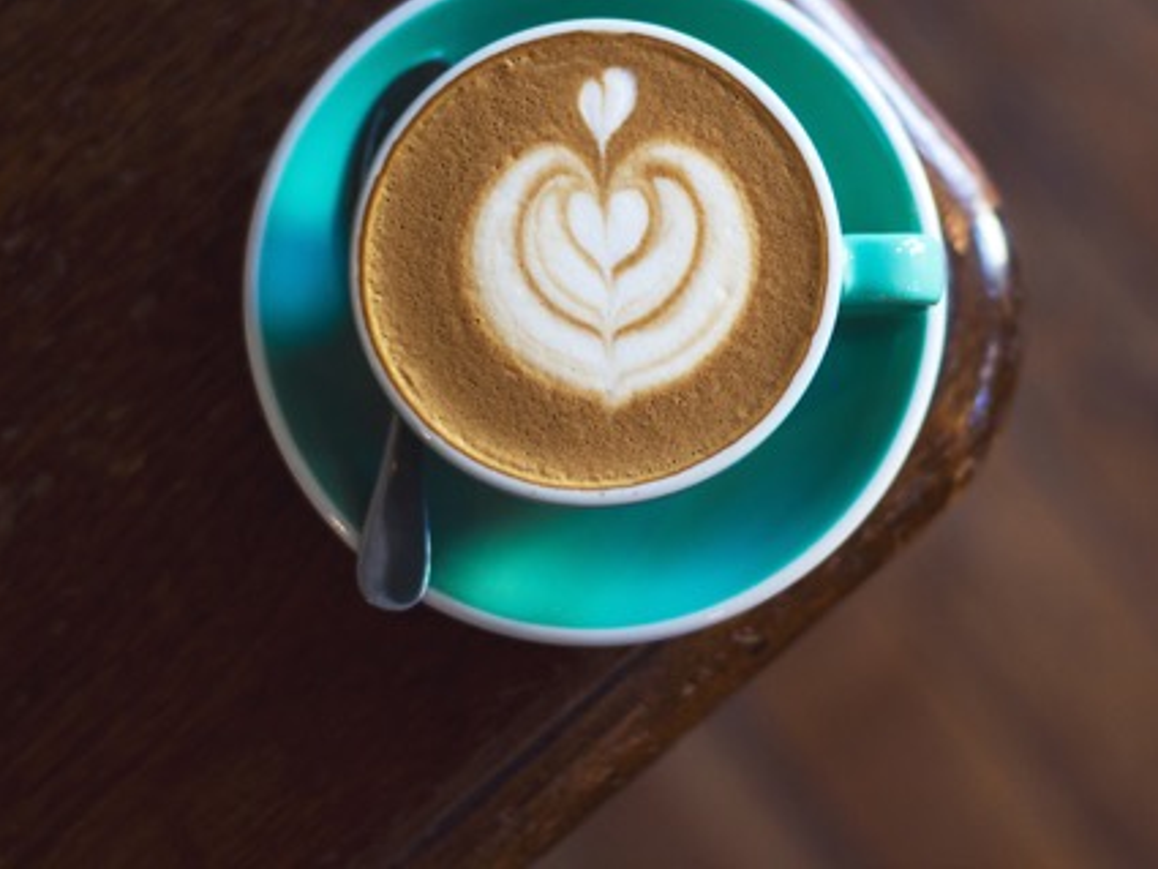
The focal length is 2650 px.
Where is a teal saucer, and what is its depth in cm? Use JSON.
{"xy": [655, 535], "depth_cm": 54.6}
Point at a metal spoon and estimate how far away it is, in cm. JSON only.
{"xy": [401, 448], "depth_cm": 53.5}
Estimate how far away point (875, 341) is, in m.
0.546
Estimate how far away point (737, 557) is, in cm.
54.2
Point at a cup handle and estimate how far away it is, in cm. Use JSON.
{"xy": [892, 271], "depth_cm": 52.3}
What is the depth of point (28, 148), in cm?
56.6
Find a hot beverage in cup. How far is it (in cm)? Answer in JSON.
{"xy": [595, 262], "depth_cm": 52.2}
